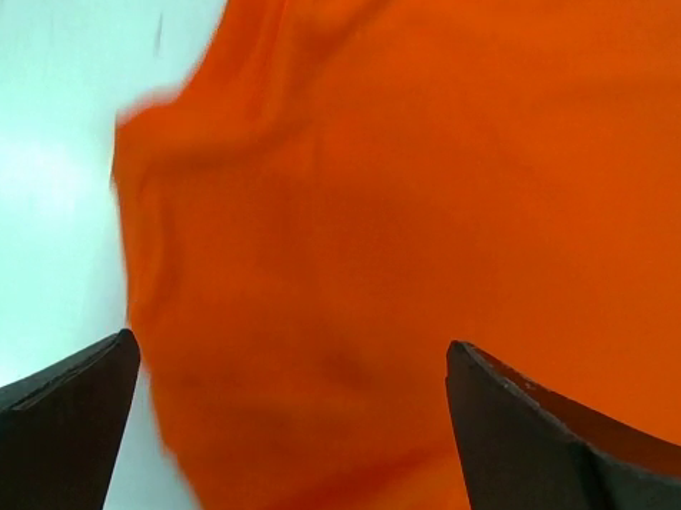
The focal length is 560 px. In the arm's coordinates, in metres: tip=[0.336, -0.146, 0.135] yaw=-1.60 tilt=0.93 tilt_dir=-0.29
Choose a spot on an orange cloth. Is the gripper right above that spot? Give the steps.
Orange cloth: pixel (494, 143)
Spot straight below the gripper: (221, 322)
Error right in the image: about 0.143 m
Error up in the image: about 0.095 m
Image right, in the arm's axes = (cos(yaw), sin(yaw)) = (cos(-1.60), sin(-1.60)) = (-0.029, -1.000)
Image up, in the arm's axes = (-sin(yaw), cos(yaw)) = (1.000, -0.029)
Move = error right * image right + error up * image up = 0.143 * (-0.029, -1.000) + 0.095 * (1.000, -0.029) = (0.091, -0.146) m
Target = tip + move = (0.336, -0.146) + (0.091, -0.146) = (0.427, -0.292) m
Length of the move = sqrt(0.091^2 + (-0.146)^2) = 0.172 m
Lined up (within 0.02 m)? 0.172 >= 0.02, so no
